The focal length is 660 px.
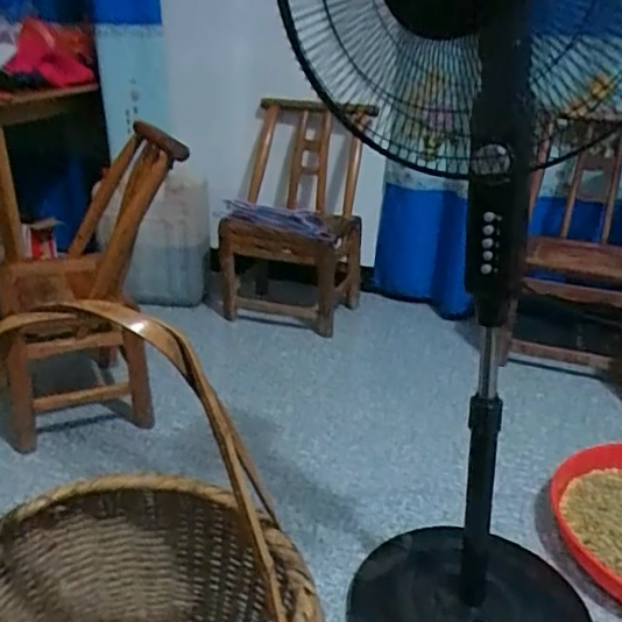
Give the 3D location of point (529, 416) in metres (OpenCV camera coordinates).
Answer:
(0.493, 0.238, 1.497)

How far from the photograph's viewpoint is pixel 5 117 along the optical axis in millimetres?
1498

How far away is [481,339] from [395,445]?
645 mm

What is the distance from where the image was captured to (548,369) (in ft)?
5.46

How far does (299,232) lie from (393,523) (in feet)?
2.52

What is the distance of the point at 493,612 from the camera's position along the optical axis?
3.577 feet

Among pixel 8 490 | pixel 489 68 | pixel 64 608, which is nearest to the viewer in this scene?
pixel 489 68

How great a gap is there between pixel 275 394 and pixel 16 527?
82.2 centimetres

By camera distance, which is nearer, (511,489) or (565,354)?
(511,489)

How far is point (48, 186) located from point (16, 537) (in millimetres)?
1476

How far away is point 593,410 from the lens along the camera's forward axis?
1546mm

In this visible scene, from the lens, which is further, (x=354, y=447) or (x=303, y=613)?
(x=354, y=447)

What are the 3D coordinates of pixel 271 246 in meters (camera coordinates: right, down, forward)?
(-0.100, -0.165, 1.697)

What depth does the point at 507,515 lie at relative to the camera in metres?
1.20

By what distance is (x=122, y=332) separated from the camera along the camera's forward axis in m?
1.32

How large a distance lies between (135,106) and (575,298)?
1255 millimetres

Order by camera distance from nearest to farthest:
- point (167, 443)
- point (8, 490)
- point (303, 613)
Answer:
point (303, 613) < point (8, 490) < point (167, 443)

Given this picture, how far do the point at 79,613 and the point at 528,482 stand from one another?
839 mm

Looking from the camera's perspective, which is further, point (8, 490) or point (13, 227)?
point (13, 227)

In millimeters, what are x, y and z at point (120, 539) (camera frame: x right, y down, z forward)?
(-247, 296, 859)

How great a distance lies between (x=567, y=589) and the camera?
3.497 ft

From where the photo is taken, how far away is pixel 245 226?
5.634 feet

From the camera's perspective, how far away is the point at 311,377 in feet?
5.25
